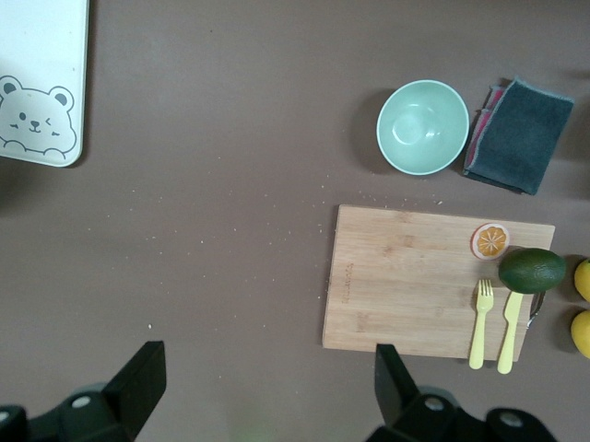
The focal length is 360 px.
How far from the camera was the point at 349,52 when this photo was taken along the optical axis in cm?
48.5

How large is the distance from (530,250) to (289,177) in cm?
36.0

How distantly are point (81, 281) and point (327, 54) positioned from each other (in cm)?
51.0

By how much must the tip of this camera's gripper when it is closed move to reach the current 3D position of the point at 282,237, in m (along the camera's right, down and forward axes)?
(-0.012, -0.037, 0.383)

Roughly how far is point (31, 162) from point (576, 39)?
78.9cm

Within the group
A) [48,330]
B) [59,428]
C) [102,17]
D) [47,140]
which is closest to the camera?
[59,428]

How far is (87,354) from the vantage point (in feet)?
1.960

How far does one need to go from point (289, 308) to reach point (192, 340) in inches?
6.81

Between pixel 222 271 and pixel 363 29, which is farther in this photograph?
pixel 222 271

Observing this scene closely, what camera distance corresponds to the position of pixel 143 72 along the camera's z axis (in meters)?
0.491

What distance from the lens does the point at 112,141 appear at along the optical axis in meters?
0.513

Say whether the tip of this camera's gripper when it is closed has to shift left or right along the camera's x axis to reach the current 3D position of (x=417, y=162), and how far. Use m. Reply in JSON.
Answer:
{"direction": "right", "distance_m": 0.176}

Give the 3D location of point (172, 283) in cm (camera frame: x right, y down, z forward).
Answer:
(-19.8, 9.7, 56.6)

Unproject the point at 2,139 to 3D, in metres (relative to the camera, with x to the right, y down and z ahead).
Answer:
(-0.425, -0.120, 0.510)

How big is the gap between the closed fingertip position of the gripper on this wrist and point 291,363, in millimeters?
472

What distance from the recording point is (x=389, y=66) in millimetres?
489

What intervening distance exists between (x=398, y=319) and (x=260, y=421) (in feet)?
1.011

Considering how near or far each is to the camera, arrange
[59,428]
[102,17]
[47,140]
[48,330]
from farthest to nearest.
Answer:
1. [48,330]
2. [47,140]
3. [102,17]
4. [59,428]

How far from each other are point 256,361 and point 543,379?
494 millimetres

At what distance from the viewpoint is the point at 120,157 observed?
0.519 metres

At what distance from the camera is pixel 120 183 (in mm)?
528

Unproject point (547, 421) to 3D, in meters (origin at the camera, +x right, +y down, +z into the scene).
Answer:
(0.444, 0.353, 0.628)

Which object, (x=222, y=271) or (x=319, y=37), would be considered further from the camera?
(x=222, y=271)

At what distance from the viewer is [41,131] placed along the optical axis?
1.660 feet

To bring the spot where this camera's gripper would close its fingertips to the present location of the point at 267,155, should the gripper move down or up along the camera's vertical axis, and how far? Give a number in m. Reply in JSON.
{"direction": "up", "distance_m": 0.158}

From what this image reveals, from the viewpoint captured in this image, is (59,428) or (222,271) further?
(222,271)

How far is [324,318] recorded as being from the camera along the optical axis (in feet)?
1.897
